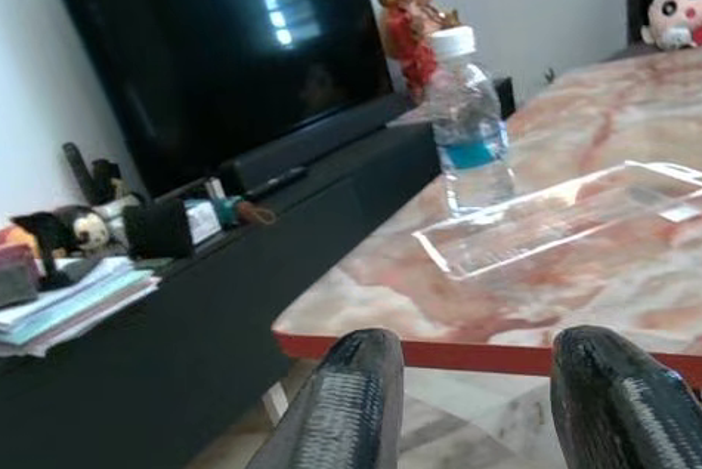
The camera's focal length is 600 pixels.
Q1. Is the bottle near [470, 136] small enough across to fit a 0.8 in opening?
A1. Nope.

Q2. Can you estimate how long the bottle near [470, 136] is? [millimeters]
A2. Roughly 127 mm at its longest.

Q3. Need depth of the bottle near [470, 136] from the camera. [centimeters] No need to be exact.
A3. About 44 cm from the camera.

